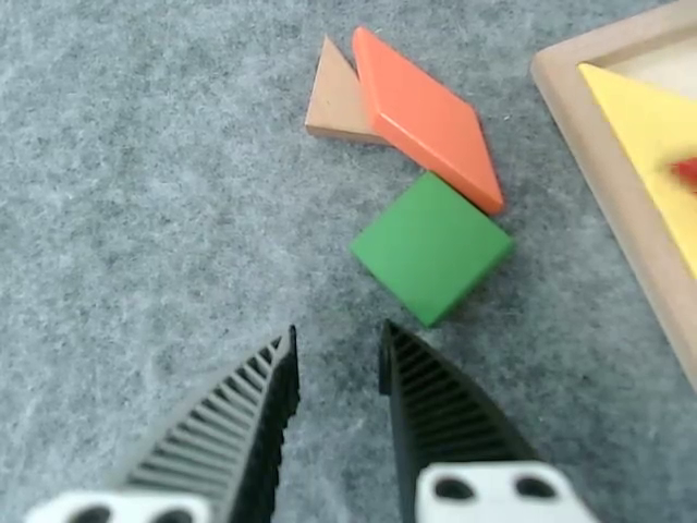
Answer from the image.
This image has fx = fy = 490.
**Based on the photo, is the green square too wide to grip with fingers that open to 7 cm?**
No

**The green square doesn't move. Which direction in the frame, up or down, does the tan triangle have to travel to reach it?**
down

